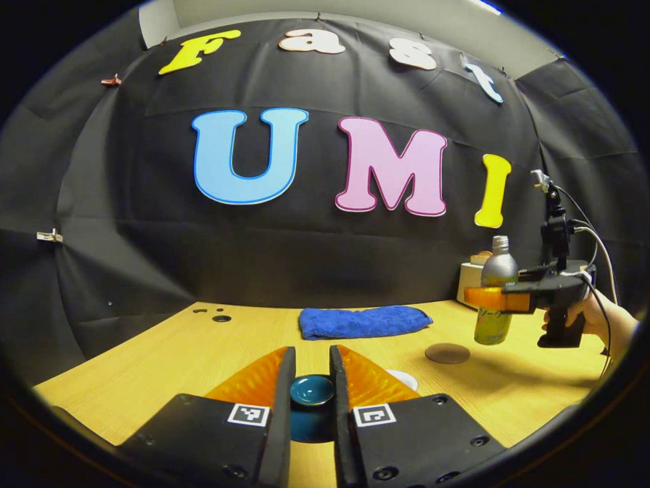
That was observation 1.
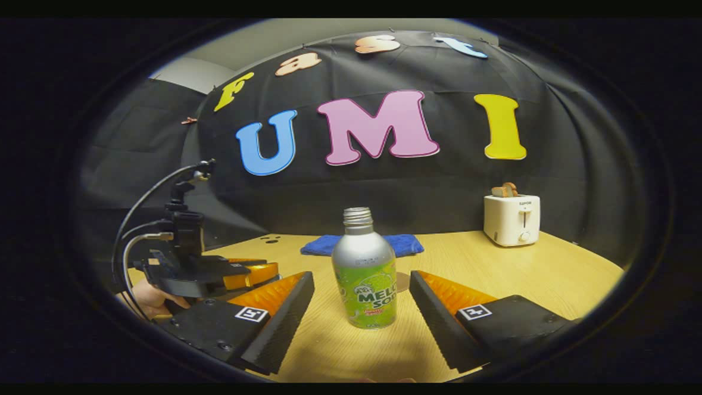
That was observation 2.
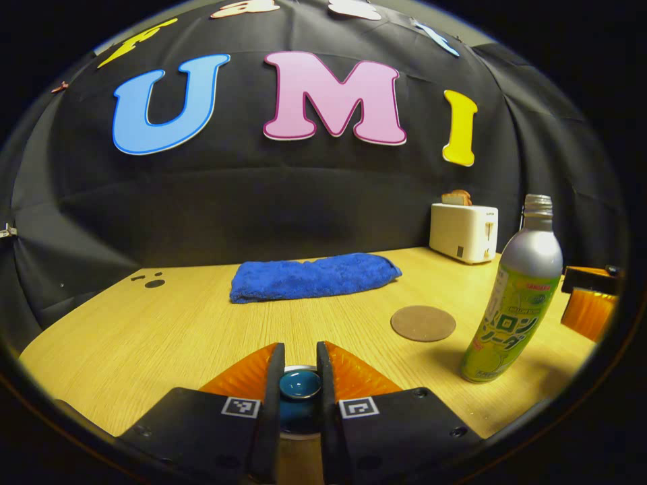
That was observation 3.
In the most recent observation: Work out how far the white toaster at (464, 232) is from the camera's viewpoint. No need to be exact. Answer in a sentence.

The photo places the white toaster at (464, 232) at a depth of 49cm.

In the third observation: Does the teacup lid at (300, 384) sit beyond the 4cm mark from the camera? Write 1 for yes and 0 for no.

1

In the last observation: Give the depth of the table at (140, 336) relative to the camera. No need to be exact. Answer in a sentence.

Looking through the camera, the table at (140, 336) is about 21cm away.

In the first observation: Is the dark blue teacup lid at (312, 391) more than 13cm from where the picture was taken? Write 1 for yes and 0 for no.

0

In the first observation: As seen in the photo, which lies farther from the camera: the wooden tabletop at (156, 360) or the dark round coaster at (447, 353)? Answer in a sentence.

Comparing the dark round coaster at (447, 353) and the wooden tabletop at (156, 360), the more distant object is the dark round coaster.

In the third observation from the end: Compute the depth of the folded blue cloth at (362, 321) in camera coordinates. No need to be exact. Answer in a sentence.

The z-distance from the camera to the folded blue cloth at (362, 321) is 57cm.

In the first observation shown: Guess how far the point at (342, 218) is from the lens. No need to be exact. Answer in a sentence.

The z-distance from the camera to the point at (342, 218) is 66cm.

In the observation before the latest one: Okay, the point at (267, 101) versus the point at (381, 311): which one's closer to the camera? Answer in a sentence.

Of the point at (267, 101) and the point at (381, 311), the lower depth value goes to the point at (381, 311).

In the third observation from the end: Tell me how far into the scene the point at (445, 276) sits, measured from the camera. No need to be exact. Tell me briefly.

The depth of the point at (445, 276) is 75cm.

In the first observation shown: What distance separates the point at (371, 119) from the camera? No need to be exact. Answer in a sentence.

Along the camera's viewing axis, the point at (371, 119) is 61cm out.

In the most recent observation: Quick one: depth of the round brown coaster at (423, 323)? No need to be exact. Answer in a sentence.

Looking through the camera, the round brown coaster at (423, 323) is about 26cm away.

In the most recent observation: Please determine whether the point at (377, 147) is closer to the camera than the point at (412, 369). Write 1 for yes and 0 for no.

0

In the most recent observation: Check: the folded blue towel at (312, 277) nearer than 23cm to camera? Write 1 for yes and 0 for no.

0

